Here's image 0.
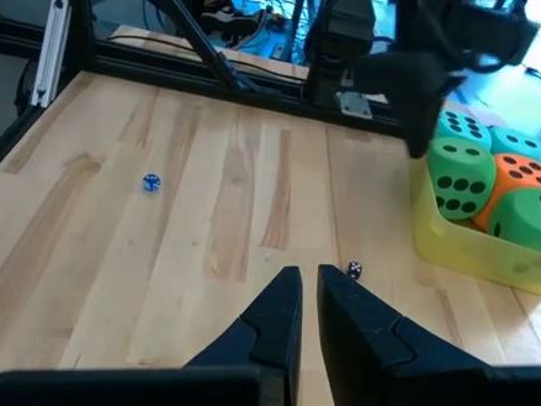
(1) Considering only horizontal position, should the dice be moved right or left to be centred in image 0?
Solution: left
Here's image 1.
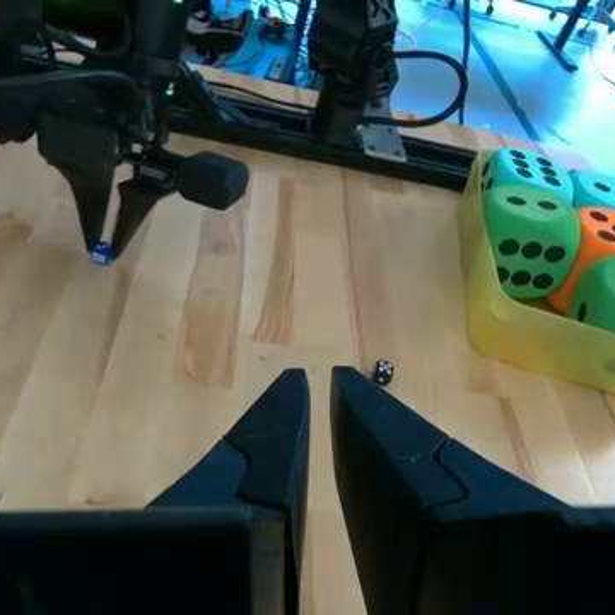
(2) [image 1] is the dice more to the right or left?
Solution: right
